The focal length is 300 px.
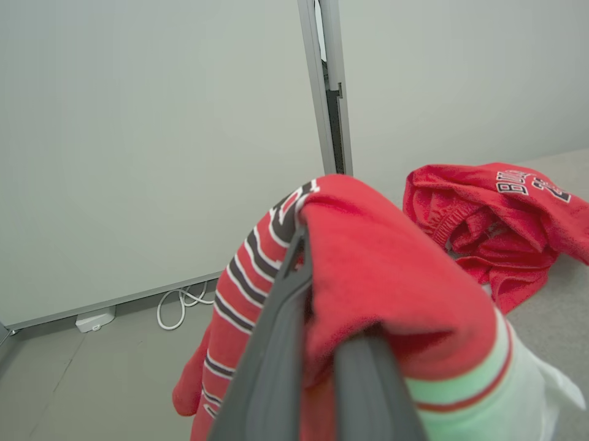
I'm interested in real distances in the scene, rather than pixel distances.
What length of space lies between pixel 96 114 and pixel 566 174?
84.4 centimetres

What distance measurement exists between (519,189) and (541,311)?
110 mm

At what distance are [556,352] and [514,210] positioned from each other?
12.0 centimetres

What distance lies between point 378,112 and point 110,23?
0.55m

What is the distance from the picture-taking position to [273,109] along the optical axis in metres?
0.66

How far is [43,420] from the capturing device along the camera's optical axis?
65.9cm

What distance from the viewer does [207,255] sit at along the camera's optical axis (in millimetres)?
817

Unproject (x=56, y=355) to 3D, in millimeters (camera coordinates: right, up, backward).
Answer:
(-623, -355, -812)

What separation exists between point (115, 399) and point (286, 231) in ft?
2.61

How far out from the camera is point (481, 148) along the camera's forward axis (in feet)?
2.51

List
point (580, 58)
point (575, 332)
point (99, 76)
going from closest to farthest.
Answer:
point (575, 332) < point (99, 76) < point (580, 58)

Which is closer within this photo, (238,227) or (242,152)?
(242,152)

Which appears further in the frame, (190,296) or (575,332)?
(190,296)

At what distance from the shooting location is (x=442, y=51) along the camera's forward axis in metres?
0.62

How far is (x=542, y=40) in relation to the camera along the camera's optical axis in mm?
627

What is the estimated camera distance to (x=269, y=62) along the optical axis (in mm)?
607

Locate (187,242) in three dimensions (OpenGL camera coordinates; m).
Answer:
(-0.272, -0.056, -0.788)

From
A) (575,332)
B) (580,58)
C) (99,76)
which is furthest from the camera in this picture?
(580,58)

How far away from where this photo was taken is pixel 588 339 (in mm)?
210

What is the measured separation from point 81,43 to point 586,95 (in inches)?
46.53

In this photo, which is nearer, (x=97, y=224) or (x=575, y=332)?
(x=575, y=332)

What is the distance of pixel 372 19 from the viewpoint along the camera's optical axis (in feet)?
1.91

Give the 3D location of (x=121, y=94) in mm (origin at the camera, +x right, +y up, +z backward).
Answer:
(-336, 246, -600)
